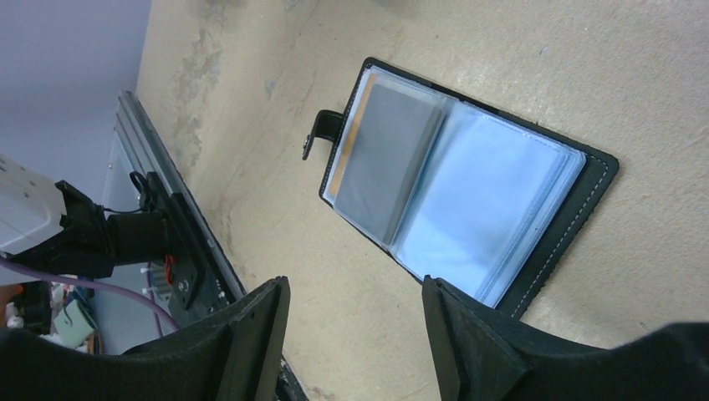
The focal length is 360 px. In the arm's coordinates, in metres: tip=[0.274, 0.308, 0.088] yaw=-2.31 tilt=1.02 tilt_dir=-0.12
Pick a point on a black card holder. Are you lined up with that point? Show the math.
Black card holder: at (599, 171)
Going straight down, the gripper lands at: (438, 250)
Error right in the picture ≈ 0.072 m
Error up in the picture ≈ 0.040 m
Picture right, in the arm's axes = (cos(yaw), sin(yaw)) = (cos(-2.31), sin(-2.31)) = (-0.674, -0.739)
Picture up, in the arm's axes = (-sin(yaw), cos(yaw)) = (0.739, -0.674)
Move = error right · picture right + error up · picture up = 0.072 · (-0.674, -0.739) + 0.040 · (0.739, -0.674) = (-0.019, -0.080) m
New position = tip + move = (0.274, 0.308) + (-0.019, -0.080) = (0.255, 0.228) m
Length of the move = √((-0.019)² + (-0.080)²) = 0.082 m
Lined up (within 0.02 m)? 0.082 ≥ 0.02, so no
